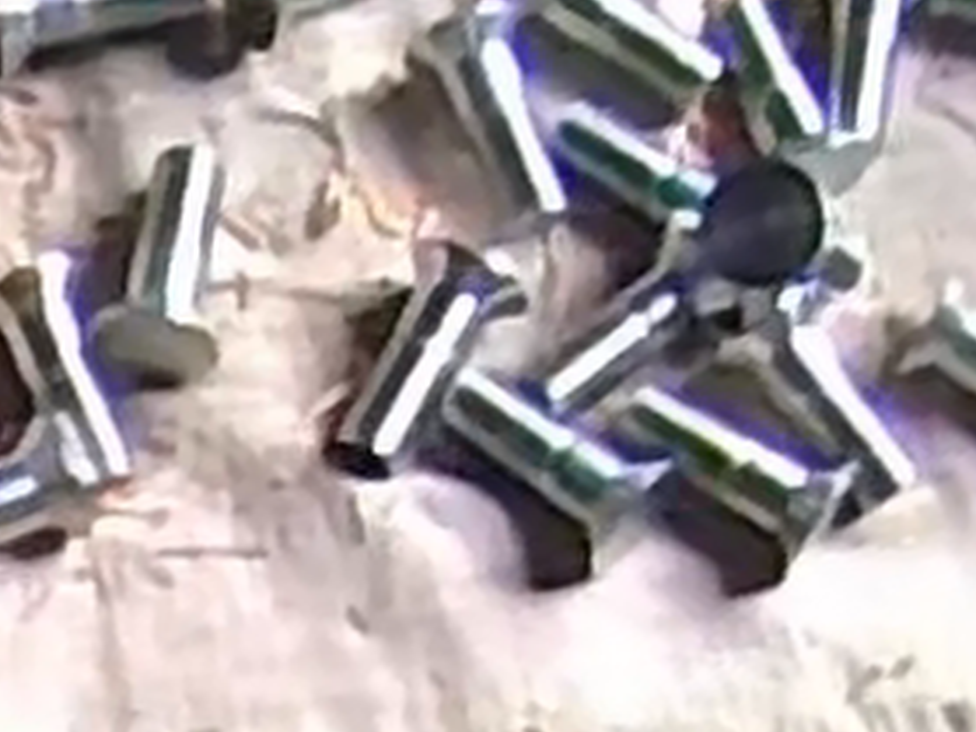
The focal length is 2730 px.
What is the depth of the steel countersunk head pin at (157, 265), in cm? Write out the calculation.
Endpoints: (171, 146), (166, 389)
Physical size ≈ 3.7 cm
Apparent size = √((171 - 166)² + (389 - 146)²) = 243 px
Depth = focal length × physical size / apparent size = 2730 × 3.7 / 243 = 41.6 cm
